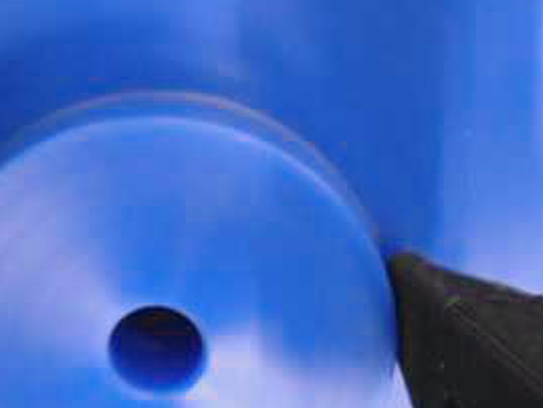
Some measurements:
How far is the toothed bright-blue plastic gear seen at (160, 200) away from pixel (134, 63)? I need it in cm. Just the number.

1.8

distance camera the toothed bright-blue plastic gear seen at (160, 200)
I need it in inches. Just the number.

6.5

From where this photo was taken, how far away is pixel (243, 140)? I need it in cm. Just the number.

16.3

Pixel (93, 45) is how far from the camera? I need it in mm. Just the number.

166

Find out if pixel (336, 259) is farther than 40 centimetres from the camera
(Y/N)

N.

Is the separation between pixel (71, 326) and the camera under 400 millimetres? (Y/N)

Y.

